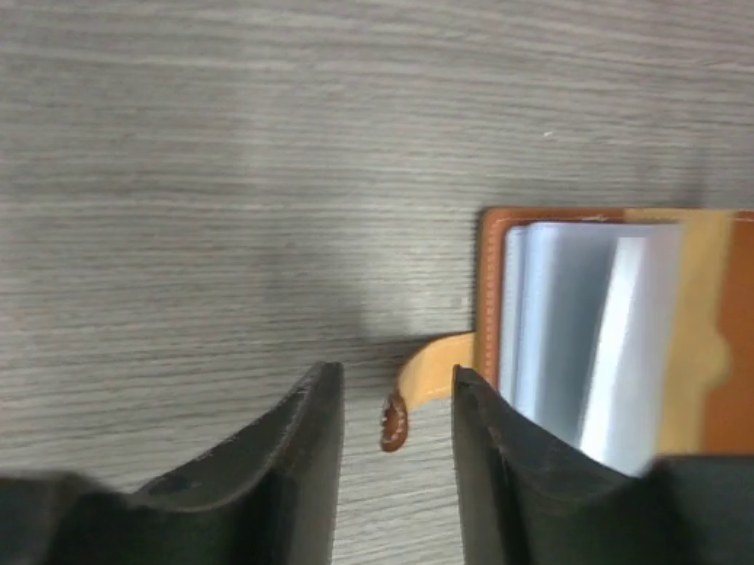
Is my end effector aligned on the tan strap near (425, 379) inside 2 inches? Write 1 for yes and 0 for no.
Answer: 1
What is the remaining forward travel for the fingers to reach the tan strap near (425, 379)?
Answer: approximately 0.9 inches
